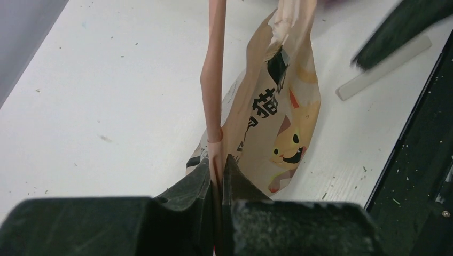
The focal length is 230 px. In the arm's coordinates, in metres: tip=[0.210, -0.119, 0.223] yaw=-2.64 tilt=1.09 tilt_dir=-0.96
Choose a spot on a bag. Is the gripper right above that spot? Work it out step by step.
Bag: at (271, 102)
Where the gripper would land: (257, 167)
Offset right in the image ≈ 0.030 m
Offset up in the image ≈ 0.053 m
Image right, in the arm's axes = (cos(yaw), sin(yaw)) = (cos(-2.64), sin(-2.64)) = (-0.877, -0.481)
Image up, in the arm's axes = (-sin(yaw), cos(yaw)) = (0.481, -0.877)
Move = offset right × image right + offset up × image up = 0.030 × (-0.877, -0.481) + 0.053 × (0.481, -0.877) = (-0.001, -0.061) m
New position = tip + move = (0.210, -0.119) + (-0.001, -0.061) = (0.209, -0.180) m
Distance to move = √((-0.001)² + (-0.061)²) = 0.061 m
Lined up (within 0.02 m)? 0.061 ≥ 0.02, so no
